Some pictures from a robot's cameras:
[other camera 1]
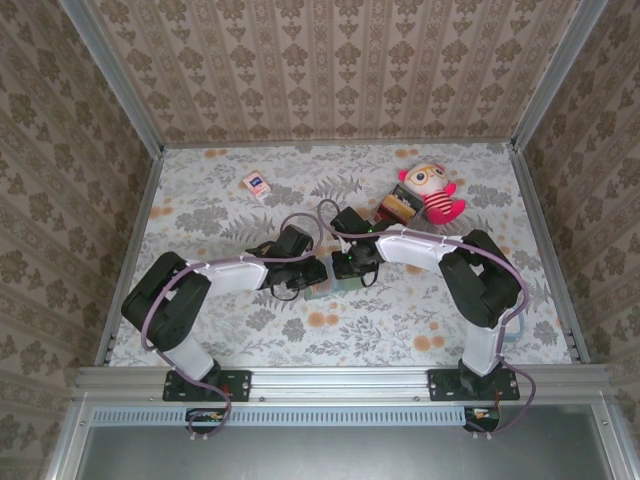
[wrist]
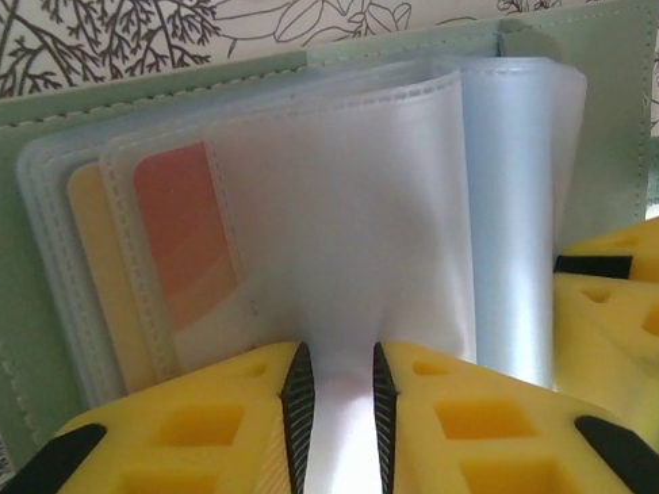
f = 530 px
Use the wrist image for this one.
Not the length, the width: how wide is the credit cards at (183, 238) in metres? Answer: approximately 0.011 m
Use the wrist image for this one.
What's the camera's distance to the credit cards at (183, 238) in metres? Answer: approximately 0.077 m
